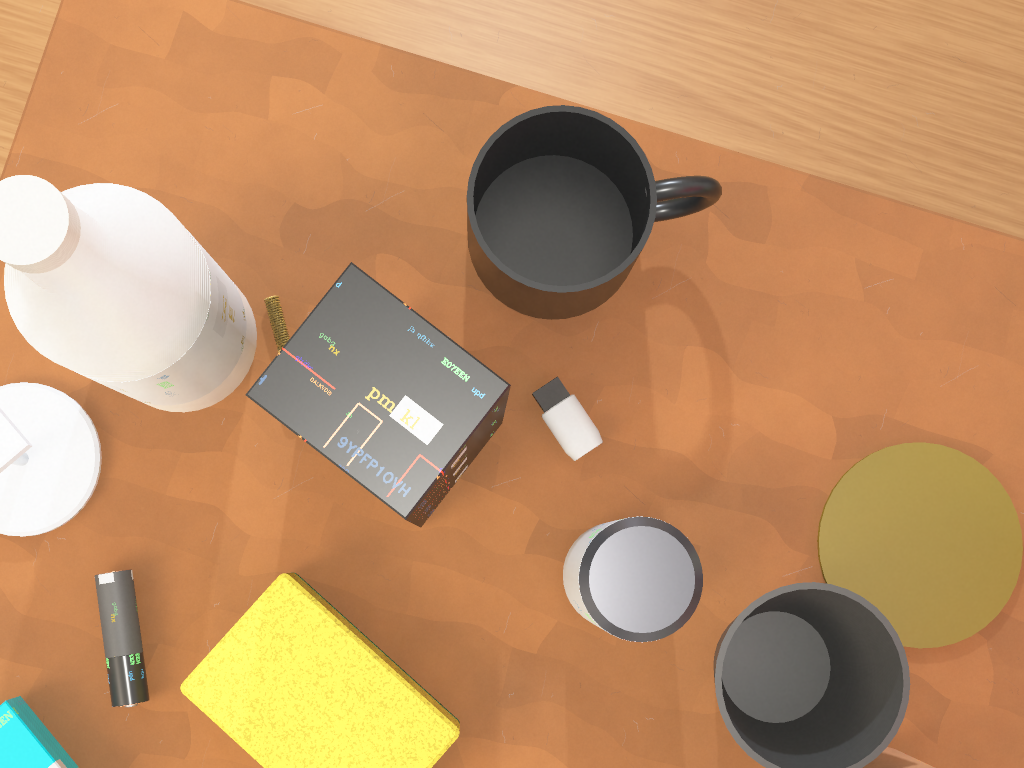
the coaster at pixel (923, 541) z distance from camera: 84.1 cm
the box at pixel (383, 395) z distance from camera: 65.1 cm
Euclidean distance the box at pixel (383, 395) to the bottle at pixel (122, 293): 10.6 cm
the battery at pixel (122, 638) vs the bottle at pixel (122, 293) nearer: the bottle
